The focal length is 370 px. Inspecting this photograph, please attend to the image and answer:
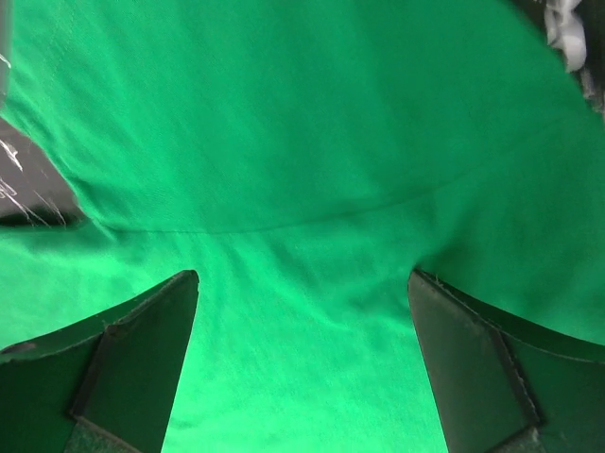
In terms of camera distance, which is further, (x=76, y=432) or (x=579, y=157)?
(x=579, y=157)

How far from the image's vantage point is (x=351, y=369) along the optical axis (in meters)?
0.19

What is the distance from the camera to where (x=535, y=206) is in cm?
12.7

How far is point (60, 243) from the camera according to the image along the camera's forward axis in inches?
8.21

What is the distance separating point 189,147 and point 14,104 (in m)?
0.10

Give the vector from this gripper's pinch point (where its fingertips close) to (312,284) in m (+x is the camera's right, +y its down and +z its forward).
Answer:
(0.004, 0.005, 0.017)

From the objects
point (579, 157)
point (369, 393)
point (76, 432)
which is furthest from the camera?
point (369, 393)

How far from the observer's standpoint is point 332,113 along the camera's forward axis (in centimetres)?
13.1

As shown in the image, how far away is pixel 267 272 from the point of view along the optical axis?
17.3 centimetres

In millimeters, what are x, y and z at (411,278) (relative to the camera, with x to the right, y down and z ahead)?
(42, 19, 148)

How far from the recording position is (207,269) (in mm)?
186

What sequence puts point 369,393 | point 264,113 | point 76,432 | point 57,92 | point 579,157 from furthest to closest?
point 369,393
point 57,92
point 264,113
point 579,157
point 76,432

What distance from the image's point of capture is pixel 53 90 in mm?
166

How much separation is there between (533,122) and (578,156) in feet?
0.06

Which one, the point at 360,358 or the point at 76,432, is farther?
the point at 360,358

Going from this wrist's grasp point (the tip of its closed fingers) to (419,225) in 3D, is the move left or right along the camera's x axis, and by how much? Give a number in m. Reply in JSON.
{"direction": "right", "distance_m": 0.045}

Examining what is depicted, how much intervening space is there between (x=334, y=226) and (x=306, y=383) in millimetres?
107

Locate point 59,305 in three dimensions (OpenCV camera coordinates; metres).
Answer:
(-0.159, 0.048, 0.236)

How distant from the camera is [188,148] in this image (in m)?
0.15

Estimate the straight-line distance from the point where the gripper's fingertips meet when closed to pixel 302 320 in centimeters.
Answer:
4.4

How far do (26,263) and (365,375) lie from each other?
212 mm

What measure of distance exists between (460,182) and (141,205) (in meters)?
0.14

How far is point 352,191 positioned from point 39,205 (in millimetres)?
189

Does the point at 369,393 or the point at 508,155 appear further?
the point at 369,393

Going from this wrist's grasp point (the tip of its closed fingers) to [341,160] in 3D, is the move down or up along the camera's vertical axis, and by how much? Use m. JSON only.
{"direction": "up", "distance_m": 0.045}

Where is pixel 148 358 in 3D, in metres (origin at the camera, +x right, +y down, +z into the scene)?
(-0.044, 0.036, 0.103)

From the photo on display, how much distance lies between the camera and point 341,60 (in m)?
0.12
